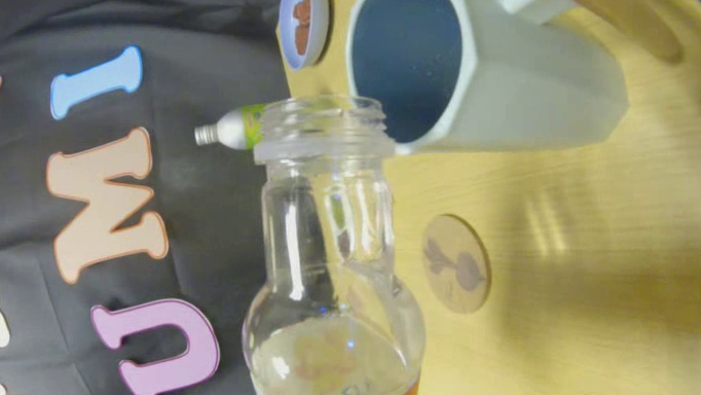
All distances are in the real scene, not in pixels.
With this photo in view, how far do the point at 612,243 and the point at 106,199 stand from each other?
2.749 ft

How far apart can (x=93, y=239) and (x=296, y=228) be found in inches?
30.23

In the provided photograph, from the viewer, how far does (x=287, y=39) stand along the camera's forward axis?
50.0 centimetres

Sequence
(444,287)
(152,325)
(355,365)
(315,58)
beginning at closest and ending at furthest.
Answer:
(355,365) < (444,287) < (315,58) < (152,325)

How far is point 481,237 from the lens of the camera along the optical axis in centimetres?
22.8

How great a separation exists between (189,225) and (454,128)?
689 mm

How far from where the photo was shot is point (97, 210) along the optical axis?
61.2 cm

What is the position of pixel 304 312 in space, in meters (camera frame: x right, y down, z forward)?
(-0.013, 0.037, 0.089)

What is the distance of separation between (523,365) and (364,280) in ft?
0.591

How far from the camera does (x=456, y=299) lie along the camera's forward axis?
9.97 inches

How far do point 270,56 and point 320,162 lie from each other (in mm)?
779

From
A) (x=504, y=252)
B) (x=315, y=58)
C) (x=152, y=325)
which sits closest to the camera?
(x=504, y=252)

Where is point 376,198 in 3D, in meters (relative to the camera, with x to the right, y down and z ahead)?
(0.008, 0.000, 0.099)

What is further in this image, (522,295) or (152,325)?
(152,325)

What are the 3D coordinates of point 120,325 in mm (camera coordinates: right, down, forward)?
(-541, 303, 596)

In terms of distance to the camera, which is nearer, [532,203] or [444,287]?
[532,203]

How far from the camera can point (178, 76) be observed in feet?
2.248

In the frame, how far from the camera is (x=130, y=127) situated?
2.130 feet

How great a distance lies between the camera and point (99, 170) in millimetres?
621

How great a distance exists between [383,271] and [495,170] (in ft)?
0.494

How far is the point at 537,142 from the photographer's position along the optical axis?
12.4cm

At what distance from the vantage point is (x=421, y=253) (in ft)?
0.968

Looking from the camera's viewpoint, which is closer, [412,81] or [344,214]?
[344,214]
